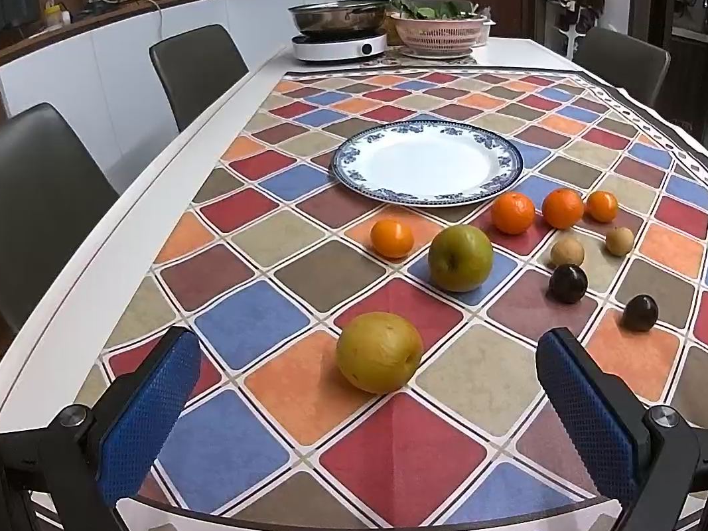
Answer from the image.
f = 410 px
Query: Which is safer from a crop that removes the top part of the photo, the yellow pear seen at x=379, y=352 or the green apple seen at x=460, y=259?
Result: the yellow pear
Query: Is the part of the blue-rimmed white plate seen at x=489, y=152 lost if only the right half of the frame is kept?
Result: no
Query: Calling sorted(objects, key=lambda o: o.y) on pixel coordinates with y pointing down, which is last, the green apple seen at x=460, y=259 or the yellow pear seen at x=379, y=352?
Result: the yellow pear
